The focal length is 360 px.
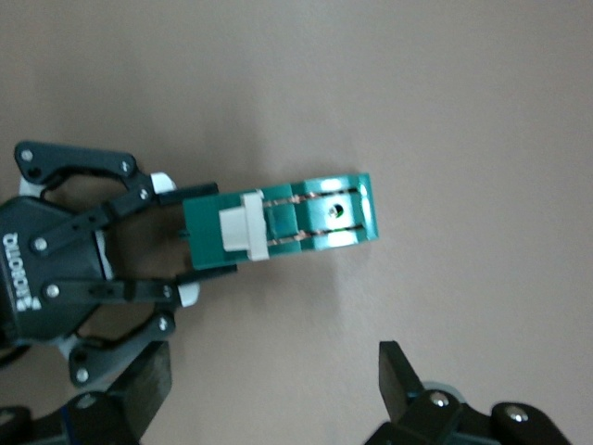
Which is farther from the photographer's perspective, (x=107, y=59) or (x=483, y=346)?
(x=483, y=346)

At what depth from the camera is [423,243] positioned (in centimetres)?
26.0

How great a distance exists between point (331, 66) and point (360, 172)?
7.8cm

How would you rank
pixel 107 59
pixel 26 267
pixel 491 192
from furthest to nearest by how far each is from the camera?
pixel 491 192 > pixel 107 59 > pixel 26 267

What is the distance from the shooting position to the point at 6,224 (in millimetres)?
184

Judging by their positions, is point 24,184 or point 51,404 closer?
point 24,184

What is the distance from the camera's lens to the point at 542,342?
0.27m

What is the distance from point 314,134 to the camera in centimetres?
25.2

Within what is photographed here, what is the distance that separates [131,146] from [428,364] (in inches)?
10.35

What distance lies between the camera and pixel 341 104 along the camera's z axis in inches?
9.93

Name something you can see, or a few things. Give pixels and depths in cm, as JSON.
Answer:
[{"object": "switch", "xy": [296, 221], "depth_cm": 21.5}]

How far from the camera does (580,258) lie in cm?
26.9

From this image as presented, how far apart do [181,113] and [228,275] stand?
11.6 centimetres

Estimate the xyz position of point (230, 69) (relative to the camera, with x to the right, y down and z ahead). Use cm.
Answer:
(-4.7, -10.6, 24.6)

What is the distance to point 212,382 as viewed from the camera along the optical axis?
253 millimetres

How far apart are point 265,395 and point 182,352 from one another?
0.217ft

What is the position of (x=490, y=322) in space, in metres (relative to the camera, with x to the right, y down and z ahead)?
(0.143, 0.073, 0.266)

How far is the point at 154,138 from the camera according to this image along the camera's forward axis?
244 mm
